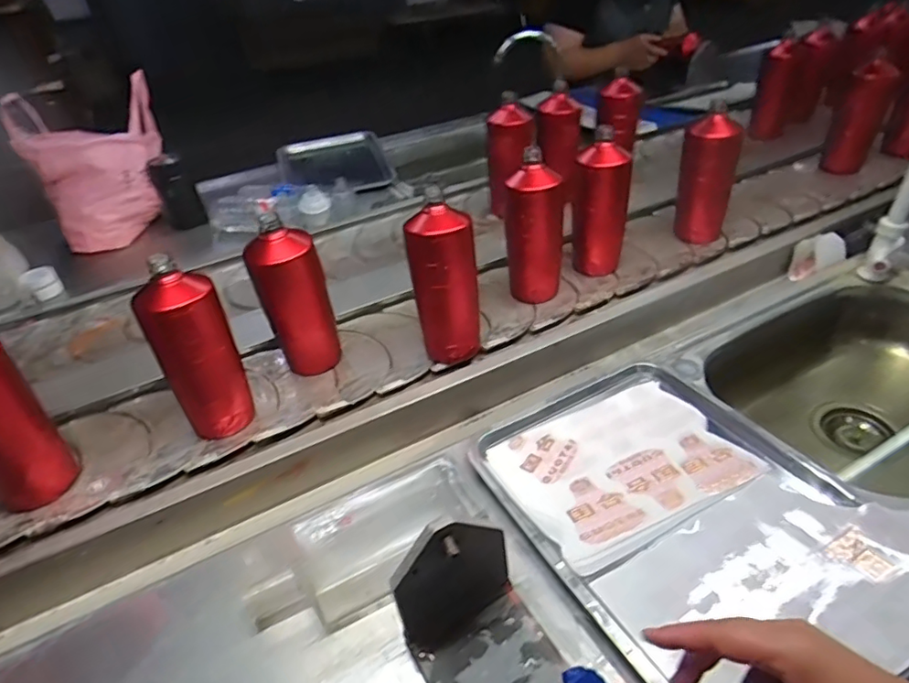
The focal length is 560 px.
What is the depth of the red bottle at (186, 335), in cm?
62.1
